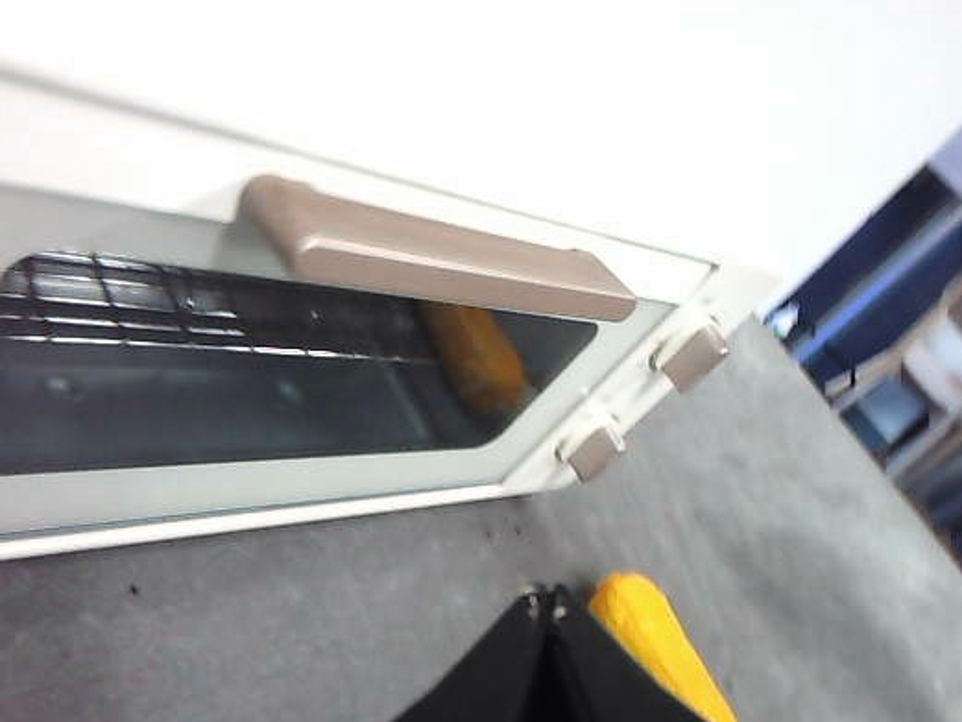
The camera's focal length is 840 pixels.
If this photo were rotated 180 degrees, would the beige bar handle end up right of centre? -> yes
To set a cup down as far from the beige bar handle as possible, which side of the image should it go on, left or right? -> right
